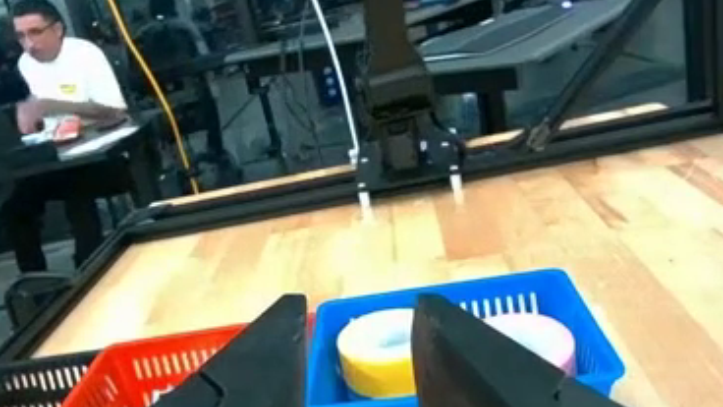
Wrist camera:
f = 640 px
Operator: Moving the blue basket located at (588,356) the greatest distance sideways to touch a side border, which border, left or right, would it touch?
Robot: Left
Operator: A crop window starts centred on the image; to move it farther from the blue basket located at (588,356), should it slide right or left?
Robot: Left
